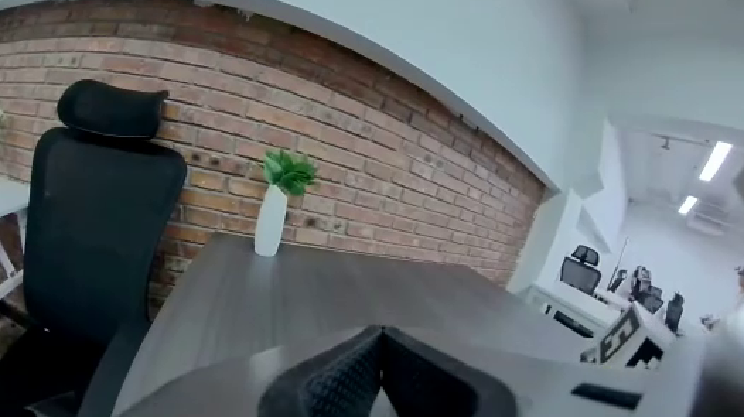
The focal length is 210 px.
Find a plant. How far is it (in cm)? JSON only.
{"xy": [292, 175], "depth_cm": 52.6}
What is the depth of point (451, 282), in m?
0.838
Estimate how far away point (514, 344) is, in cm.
47.4
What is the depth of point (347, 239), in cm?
80.1
